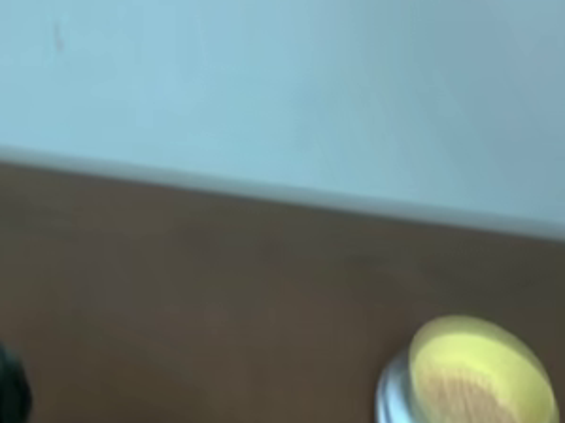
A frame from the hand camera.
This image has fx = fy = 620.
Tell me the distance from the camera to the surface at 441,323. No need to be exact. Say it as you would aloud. Sixty-six centimetres
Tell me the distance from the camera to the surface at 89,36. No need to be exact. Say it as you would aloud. Sixty-seven centimetres
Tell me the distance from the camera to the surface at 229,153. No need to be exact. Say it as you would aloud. Seventy-six centimetres
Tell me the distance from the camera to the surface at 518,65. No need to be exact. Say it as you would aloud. Sixty-nine centimetres
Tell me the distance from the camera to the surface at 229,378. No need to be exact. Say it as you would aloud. Fifty-six centimetres
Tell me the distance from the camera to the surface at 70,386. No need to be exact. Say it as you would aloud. Fifty-three centimetres
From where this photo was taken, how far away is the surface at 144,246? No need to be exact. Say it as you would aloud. Sixty-seven centimetres
